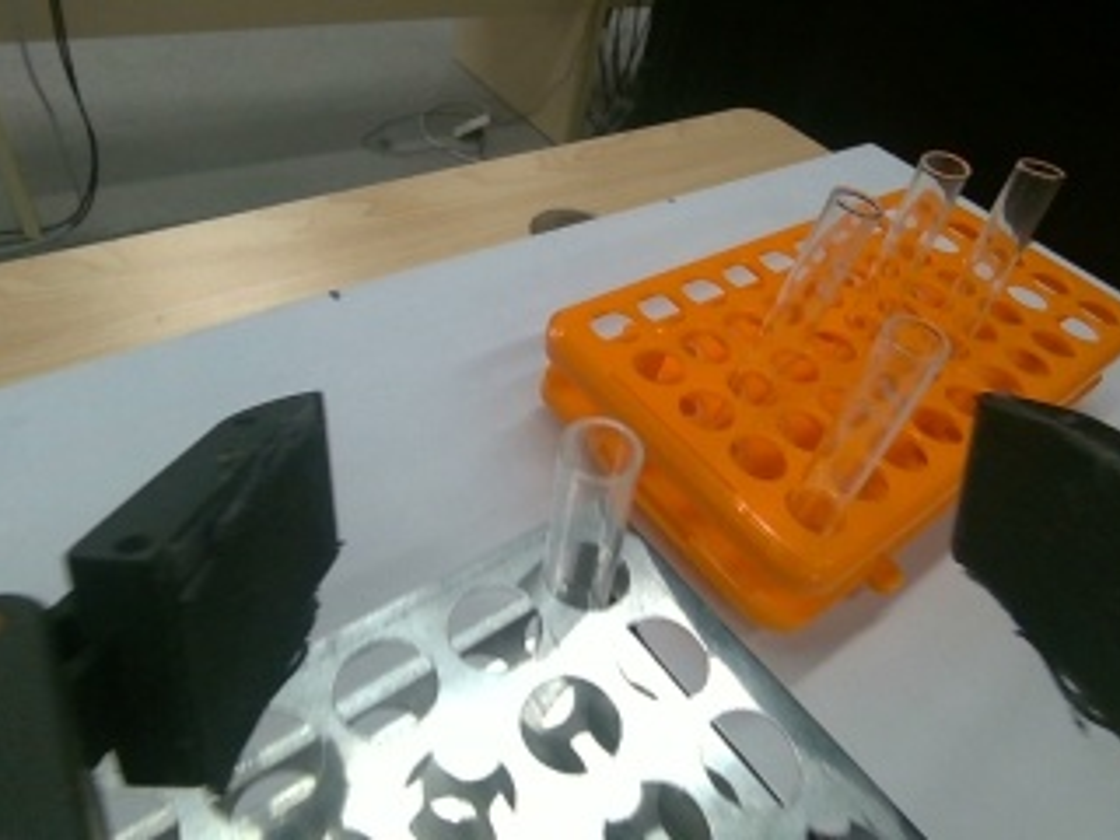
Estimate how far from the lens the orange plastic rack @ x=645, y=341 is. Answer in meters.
The camera is 0.255 m from the orange plastic rack @ x=645, y=341.
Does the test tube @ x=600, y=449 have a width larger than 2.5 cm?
Nope.
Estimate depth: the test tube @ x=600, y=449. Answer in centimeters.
Maybe 13.8 cm.
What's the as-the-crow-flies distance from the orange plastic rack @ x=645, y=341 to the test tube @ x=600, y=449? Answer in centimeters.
Close to 12.3 cm.
